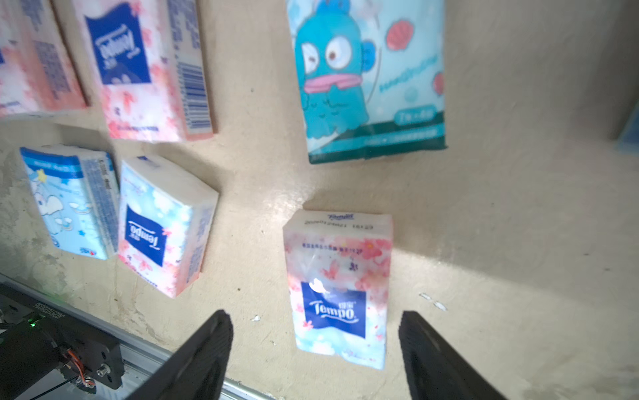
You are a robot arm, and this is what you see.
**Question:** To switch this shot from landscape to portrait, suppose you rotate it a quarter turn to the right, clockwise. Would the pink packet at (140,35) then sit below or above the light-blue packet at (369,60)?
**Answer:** above

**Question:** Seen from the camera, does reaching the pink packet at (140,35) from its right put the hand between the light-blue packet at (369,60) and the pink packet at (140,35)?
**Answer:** yes

